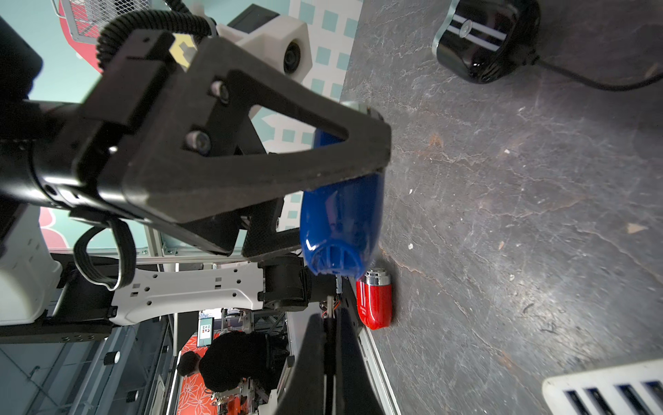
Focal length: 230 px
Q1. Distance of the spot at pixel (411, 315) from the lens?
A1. 10.4 inches.

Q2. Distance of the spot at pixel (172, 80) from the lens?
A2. 3.2 inches.

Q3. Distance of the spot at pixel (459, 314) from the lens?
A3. 8.1 inches.

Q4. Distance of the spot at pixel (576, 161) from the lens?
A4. 5.4 inches.

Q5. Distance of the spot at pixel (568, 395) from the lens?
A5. 4.5 inches.

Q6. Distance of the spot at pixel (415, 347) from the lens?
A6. 10.1 inches.

